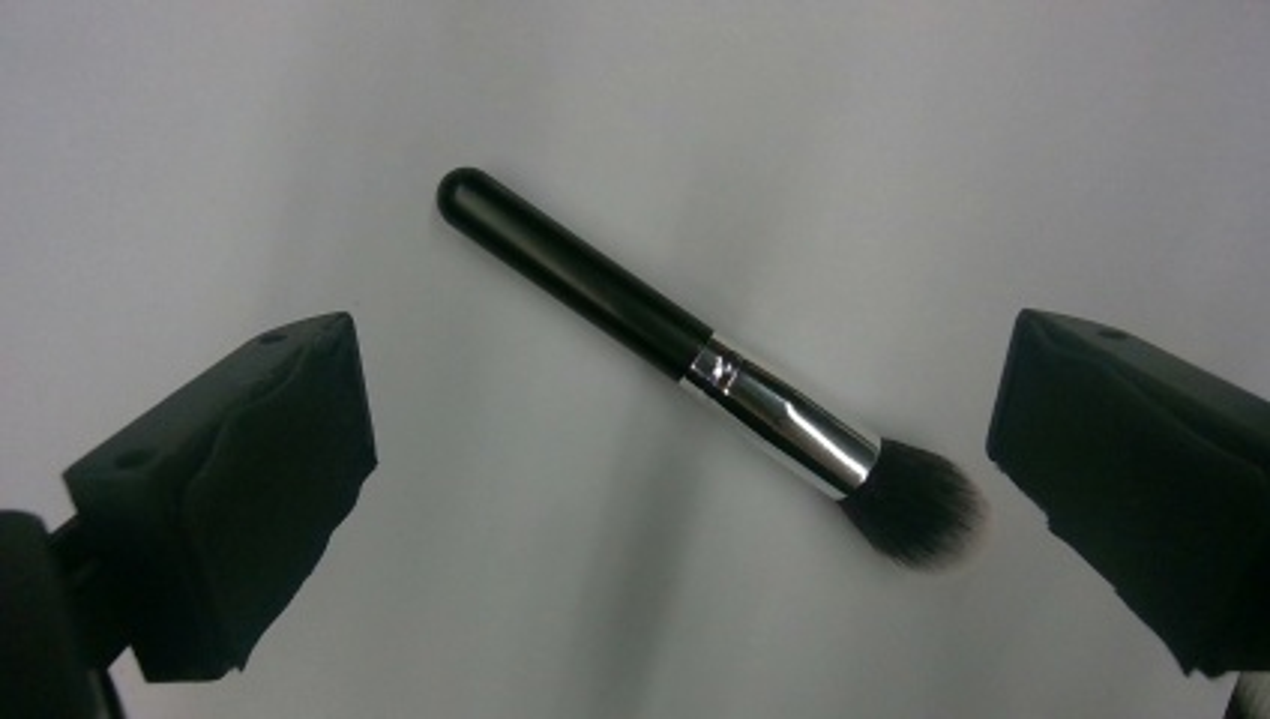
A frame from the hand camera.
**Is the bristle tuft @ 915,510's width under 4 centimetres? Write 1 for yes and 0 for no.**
1

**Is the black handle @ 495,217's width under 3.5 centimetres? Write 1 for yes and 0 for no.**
1

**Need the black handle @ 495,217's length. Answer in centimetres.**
Around 7.6 centimetres.

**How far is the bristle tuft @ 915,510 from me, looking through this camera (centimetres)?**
Around 15.8 centimetres.

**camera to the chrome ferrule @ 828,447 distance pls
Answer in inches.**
Around 6.3 inches.

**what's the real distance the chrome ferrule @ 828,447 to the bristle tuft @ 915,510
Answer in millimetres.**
Around 26 millimetres.

